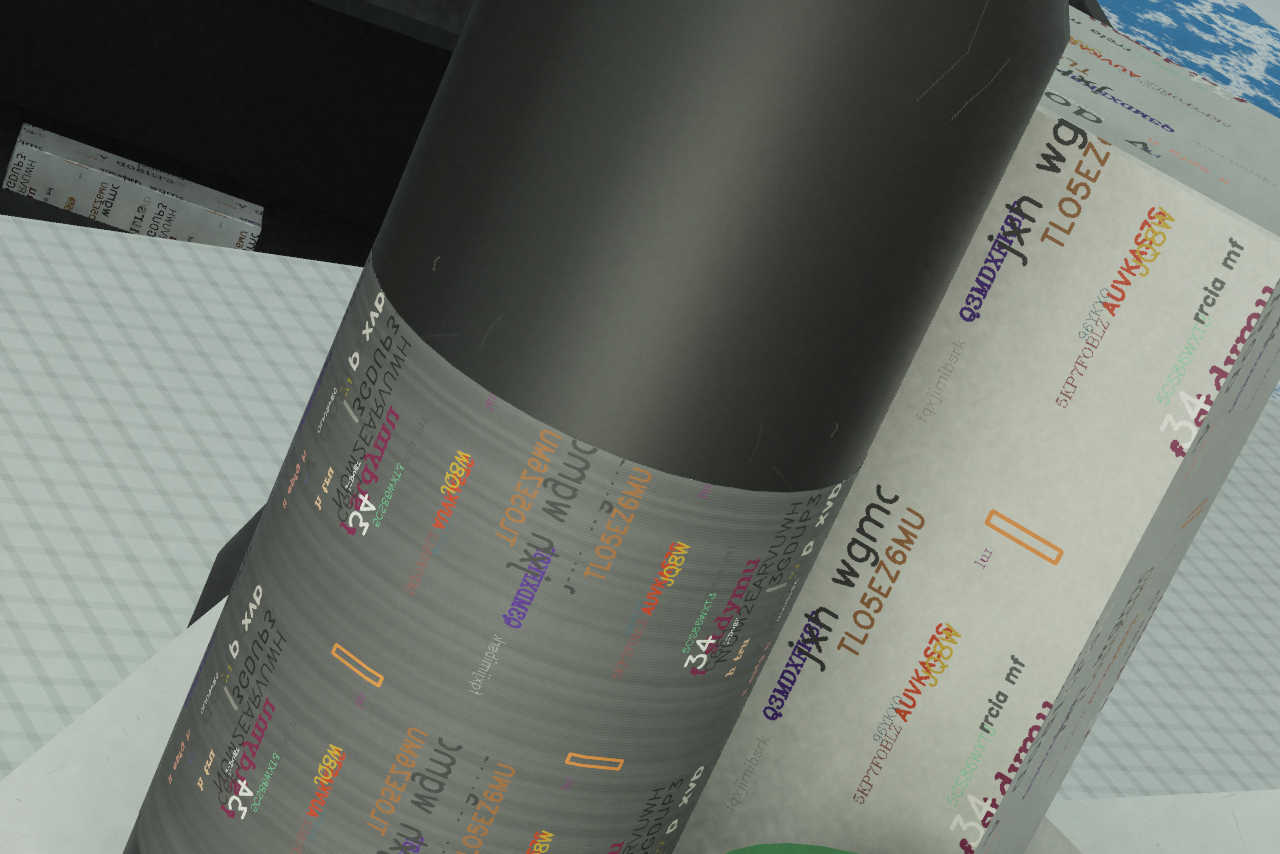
**Please compute the straight-line distance between the surface at x=748, y=99 and the surface at x=1143, y=171. In inches, please. Roughly is fine.**
4 inches or so.

**Does the surface at x=752, y=766 fall at a range of less than 10 inches from the camera? Reply YES or NO.**
NO

**The surface at x=748, y=99 further away than the surface at x=1051, y=572? Reply YES or NO.**
NO

**What's the range from the camera to the surface at x=533, y=194? In inches, please. Roughly is fine.**
About 21 inches from the camera.

**What is the distance between the camera and the surface at x=789, y=639? In inches, please. Roughly is fine.**
Estimated at 25 inches.

**What's the camera depth reading for the surface at x=1143, y=171? In inches, please. Roughly is fine.**
That's 23 inches.

**Give me the range from the camera to the surface at x=240, y=535. In inches, please. Roughly is fine.**
Maybe 41 inches.

